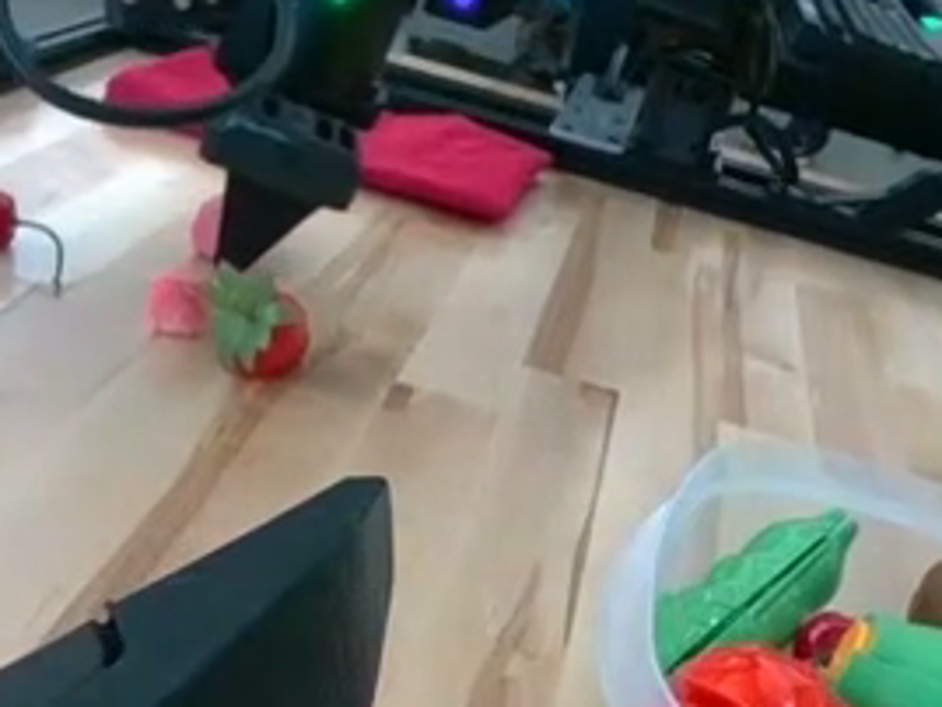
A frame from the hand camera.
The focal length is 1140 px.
The span of the small strawberry @ [260, 323] from edge to edge is 4 cm.
